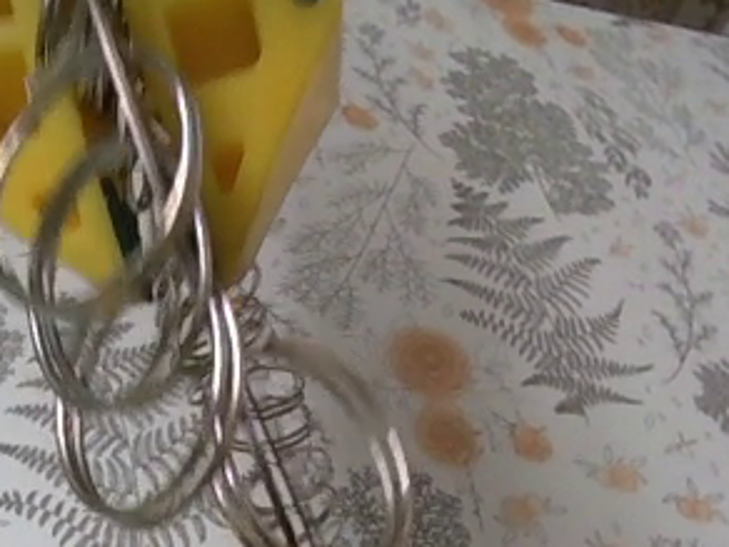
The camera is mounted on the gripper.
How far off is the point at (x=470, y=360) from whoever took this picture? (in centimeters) 44.9 centimeters
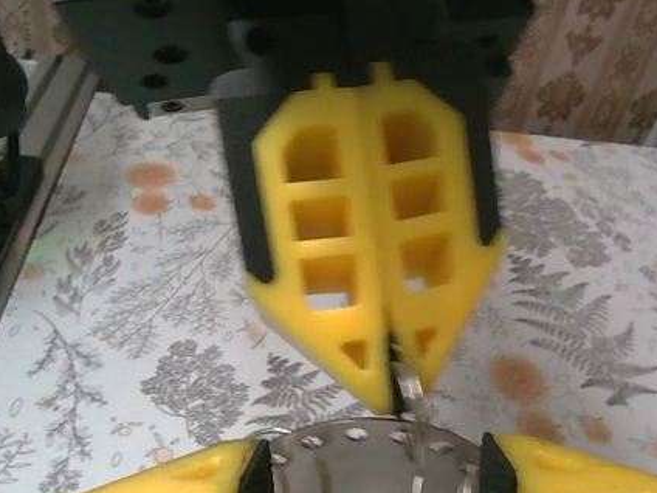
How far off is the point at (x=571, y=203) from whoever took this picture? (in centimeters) 58.4 centimeters
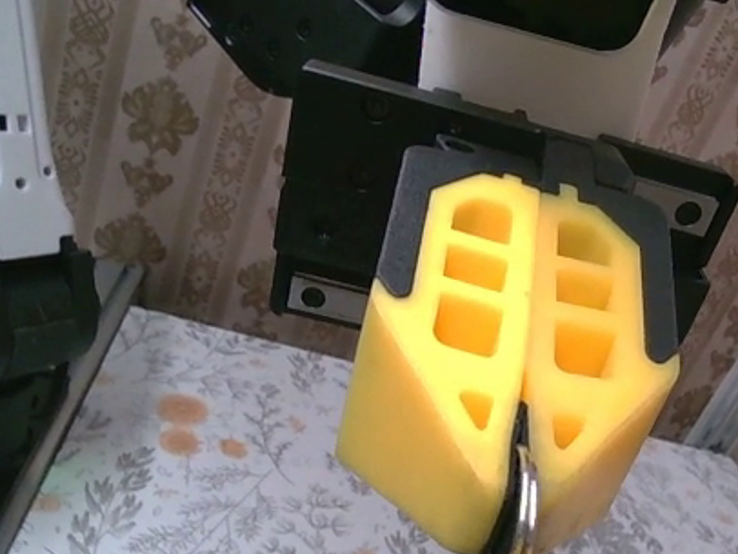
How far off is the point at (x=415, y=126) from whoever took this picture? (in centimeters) 14.9 centimeters
